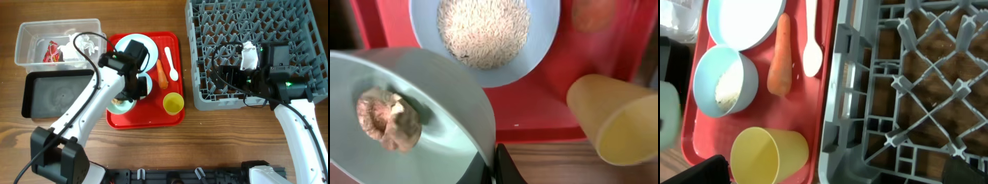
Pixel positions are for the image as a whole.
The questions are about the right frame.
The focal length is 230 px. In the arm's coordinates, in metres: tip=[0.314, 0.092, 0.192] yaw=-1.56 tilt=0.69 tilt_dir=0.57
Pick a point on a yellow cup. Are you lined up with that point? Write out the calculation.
Yellow cup: at (768, 157)
Going straight down, the gripper lands at: (886, 141)
Gap right in the picture ≈ -0.171 m
Gap up in the picture ≈ -0.036 m
Picture right, in the arm's axes = (cos(yaw), sin(yaw)) = (cos(-1.56), sin(-1.56)) = (0.011, -1.000)
Picture up, in the arm's axes = (-sin(yaw), cos(yaw)) = (1.000, 0.011)
Move = gap right * picture right + gap up * picture up = -0.171 * (0.011, -1.000) + (-0.036) * (1.000, 0.011) = (-0.038, 0.171) m
Target = tip + move = (0.314, 0.092) + (-0.038, 0.171) = (0.276, 0.263) m
Distance to move = sqrt((-0.038)^2 + 0.171^2) = 0.175 m
Lined up (within 0.02 m)? 0.175 >= 0.02, so no
